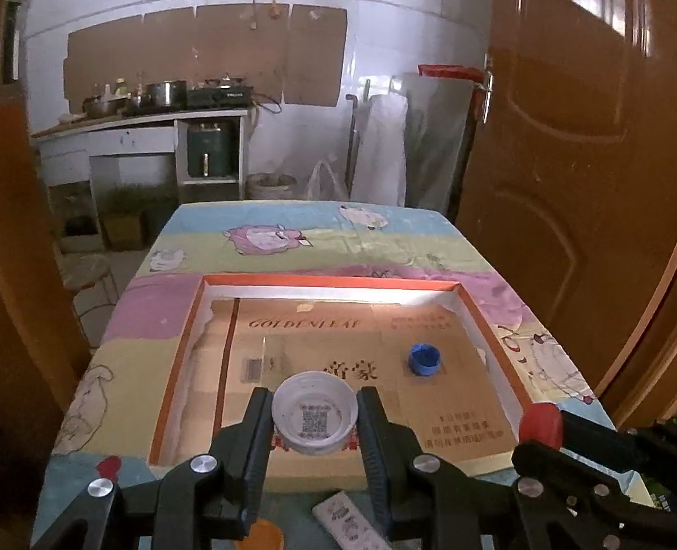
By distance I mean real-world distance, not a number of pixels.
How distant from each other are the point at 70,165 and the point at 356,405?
2.000 metres

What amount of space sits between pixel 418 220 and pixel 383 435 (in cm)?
61.5

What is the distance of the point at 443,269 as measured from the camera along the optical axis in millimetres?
506

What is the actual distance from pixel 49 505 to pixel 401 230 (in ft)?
2.032

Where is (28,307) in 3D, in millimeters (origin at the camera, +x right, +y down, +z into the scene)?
(-234, 18, 186)

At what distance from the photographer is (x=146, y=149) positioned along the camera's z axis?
1.442 metres

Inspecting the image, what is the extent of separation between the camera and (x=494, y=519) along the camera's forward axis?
0.196 ft

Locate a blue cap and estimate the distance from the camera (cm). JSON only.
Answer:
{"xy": [424, 359], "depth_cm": 30.8}

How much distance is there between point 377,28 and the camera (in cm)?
174.7

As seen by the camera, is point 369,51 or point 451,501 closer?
point 451,501

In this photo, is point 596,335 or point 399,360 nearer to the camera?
point 399,360

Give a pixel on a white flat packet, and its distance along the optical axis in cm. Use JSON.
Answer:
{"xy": [362, 544], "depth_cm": 16.7}

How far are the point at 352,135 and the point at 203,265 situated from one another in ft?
5.956

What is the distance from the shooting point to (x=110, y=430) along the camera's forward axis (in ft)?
0.693

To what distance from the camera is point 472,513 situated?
5.7cm

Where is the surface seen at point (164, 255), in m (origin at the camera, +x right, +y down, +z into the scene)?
(-0.247, -0.032, 0.454)

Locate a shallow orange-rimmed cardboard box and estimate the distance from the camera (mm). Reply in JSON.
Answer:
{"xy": [332, 283], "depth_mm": 385}

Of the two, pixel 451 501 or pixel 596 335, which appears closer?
pixel 451 501

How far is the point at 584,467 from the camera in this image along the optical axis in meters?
0.099

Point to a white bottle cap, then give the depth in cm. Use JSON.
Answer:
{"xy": [315, 419], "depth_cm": 11.6}

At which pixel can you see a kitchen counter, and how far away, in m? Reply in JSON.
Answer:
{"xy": [139, 121], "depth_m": 1.337}

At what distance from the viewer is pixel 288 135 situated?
79.10 inches
